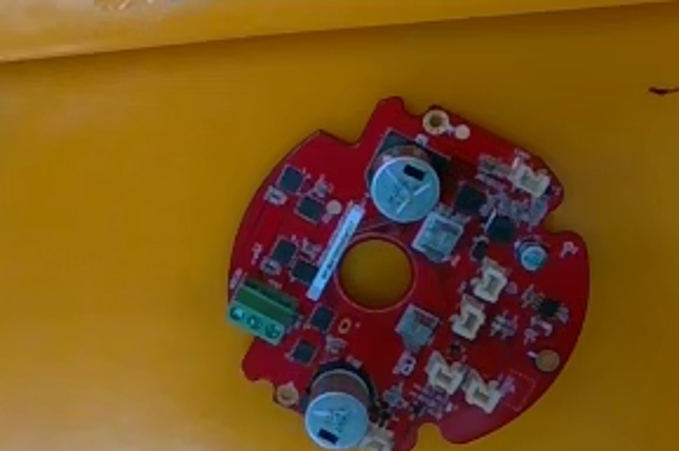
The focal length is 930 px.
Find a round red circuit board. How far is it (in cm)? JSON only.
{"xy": [487, 308], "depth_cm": 23.6}
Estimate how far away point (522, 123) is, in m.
0.236
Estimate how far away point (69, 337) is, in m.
0.254
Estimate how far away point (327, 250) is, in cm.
24.0
